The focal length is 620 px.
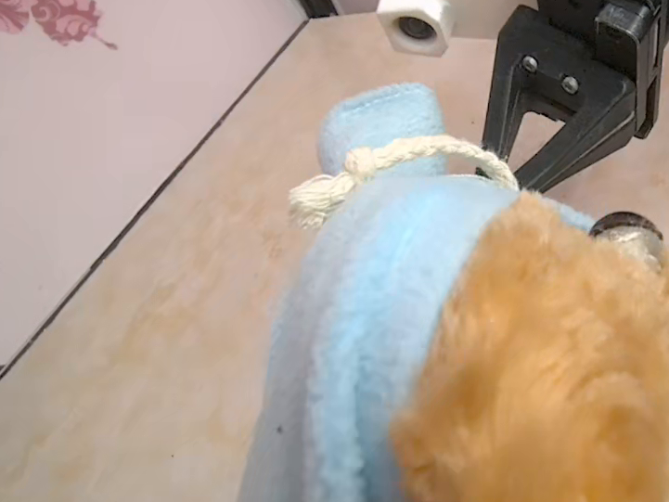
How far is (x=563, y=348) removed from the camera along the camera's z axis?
7.2 cm

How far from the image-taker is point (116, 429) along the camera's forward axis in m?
0.537

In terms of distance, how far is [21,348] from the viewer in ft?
2.275

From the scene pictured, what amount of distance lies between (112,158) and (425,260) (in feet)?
2.334

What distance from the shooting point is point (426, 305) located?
3.23 inches

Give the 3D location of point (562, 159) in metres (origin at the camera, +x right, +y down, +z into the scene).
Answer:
(0.091, -0.035, 0.237)

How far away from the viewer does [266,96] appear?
784 millimetres

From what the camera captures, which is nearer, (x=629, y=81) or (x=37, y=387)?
(x=629, y=81)

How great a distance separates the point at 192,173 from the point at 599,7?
0.572m

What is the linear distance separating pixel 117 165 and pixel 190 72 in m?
0.138

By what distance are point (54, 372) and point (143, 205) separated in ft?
0.685

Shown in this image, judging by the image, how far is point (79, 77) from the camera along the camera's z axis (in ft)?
2.414

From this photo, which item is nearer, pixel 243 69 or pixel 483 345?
pixel 483 345

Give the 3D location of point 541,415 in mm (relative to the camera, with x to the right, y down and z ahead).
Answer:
(23, 17, 68)

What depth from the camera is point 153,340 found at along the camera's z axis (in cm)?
58.4

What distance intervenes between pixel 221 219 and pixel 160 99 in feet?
0.675

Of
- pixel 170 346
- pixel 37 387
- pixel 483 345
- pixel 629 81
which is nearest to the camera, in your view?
pixel 483 345

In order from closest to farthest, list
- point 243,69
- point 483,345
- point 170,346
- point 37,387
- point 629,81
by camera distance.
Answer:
point 483,345, point 629,81, point 170,346, point 37,387, point 243,69

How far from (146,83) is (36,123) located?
11.8 cm

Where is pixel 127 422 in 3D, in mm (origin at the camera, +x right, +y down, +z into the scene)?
(-134, 112, 535)

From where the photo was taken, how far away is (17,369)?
64.1 centimetres

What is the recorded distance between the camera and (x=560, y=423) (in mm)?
67
